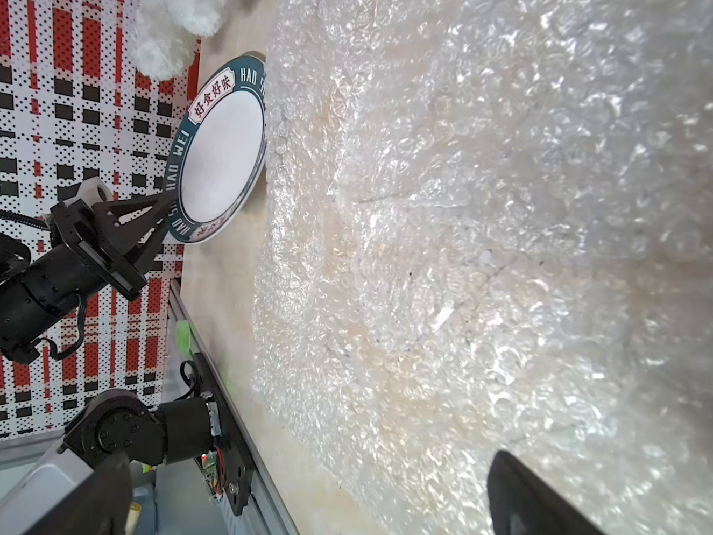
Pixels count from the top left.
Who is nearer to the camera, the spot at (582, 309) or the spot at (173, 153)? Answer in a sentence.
Between the spot at (582, 309) and the spot at (173, 153), the one that comes first in depth is the spot at (582, 309).
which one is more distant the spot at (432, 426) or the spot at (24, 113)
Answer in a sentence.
For the spot at (432, 426) versus the spot at (24, 113), the deeper object is the spot at (24, 113).
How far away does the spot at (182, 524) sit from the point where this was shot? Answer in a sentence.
In this image, the depth of the spot at (182, 524) is roughly 549 millimetres.
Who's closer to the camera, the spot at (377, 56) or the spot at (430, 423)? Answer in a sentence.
Measured from the camera, the closer of the spot at (377, 56) and the spot at (430, 423) is the spot at (430, 423).
